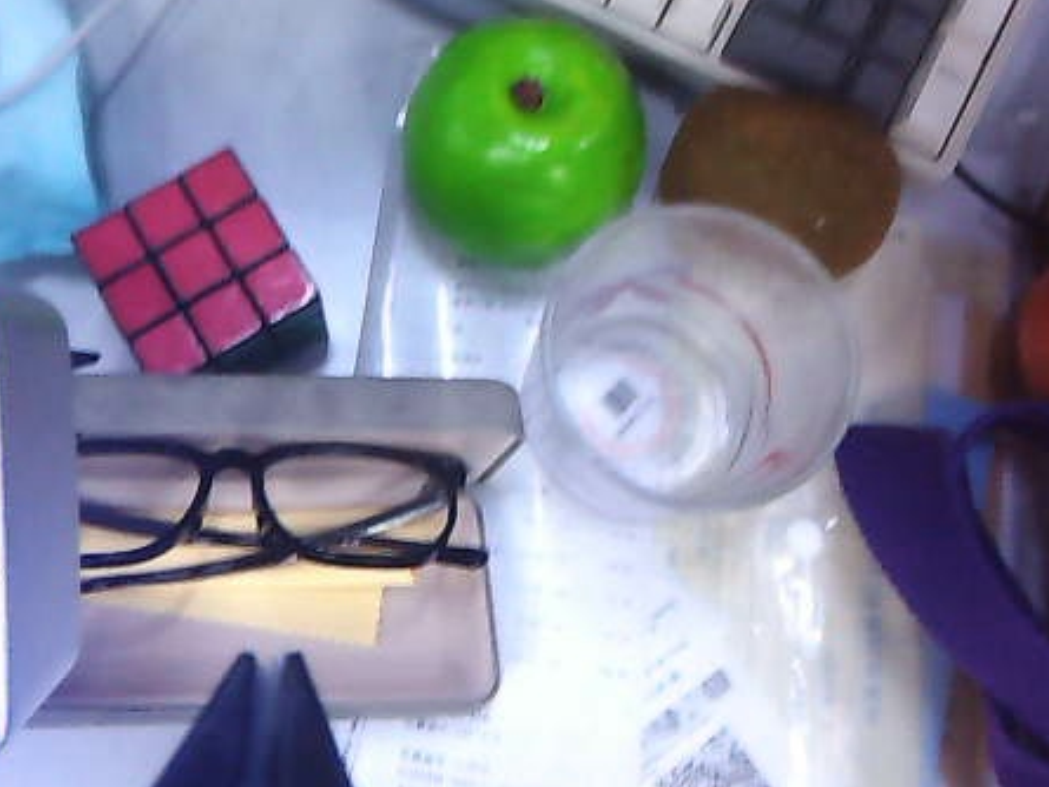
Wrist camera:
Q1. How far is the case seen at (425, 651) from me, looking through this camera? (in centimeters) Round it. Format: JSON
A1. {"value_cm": 34}

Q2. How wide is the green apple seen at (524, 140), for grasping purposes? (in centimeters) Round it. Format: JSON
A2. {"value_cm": 8}

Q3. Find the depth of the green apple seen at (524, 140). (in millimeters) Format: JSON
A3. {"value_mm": 319}

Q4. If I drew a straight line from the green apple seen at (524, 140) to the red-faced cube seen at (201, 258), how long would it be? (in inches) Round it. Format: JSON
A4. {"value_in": 4}

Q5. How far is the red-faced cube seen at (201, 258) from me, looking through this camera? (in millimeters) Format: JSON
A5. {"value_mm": 324}

